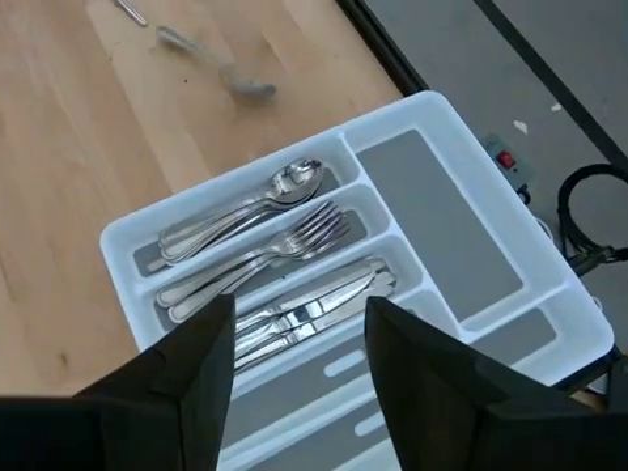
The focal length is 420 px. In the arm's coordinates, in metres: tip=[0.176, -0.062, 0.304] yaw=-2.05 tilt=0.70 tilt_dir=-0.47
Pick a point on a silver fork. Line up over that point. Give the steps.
Silver fork: pixel (308, 242)
Spot straight below the gripper: (276, 365)
Offset right in the image ≈ 0.033 m
Offset up in the image ≈ 0.119 m
Image right, in the arm's axes = (cos(yaw), sin(yaw)) = (cos(-2.05), sin(-2.05)) = (-0.461, -0.887)
Image up, in the arm's axes = (-sin(yaw), cos(yaw)) = (0.887, -0.461)
Move = offset right × image right + offset up × image up = 0.033 × (-0.461, -0.887) + 0.119 × (0.887, -0.461) = (0.090, -0.084) m
New position = tip + move = (0.176, -0.062) + (0.090, -0.084) = (0.266, -0.146) m
Length of the move = √(0.090² + (-0.084)²) = 0.123 m
Lined up before moving (within 0.02 m)? 0.123 ≥ 0.02, so no
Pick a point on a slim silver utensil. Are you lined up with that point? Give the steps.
Slim silver utensil: pixel (174, 293)
Spot straight below the gripper: (276, 365)
Offset right in the image ≈ -0.099 m
Offset up in the image ≈ 0.069 m
Image right, in the arm's axes = (cos(yaw), sin(yaw)) = (cos(-2.05), sin(-2.05)) = (-0.461, -0.887)
Image up, in the arm's axes = (-sin(yaw), cos(yaw)) = (0.887, -0.461)
Move = offset right × image right + offset up × image up = -0.099 × (-0.461, -0.887) + 0.069 × (0.887, -0.461) = (0.107, 0.056) m
New position = tip + move = (0.176, -0.062) + (0.107, 0.056) = (0.283, -0.006) m
Length of the move = √(0.107² + 0.056²) = 0.121 m
Lined up (within 0.02 m)? 0.121 ≥ 0.02, so no
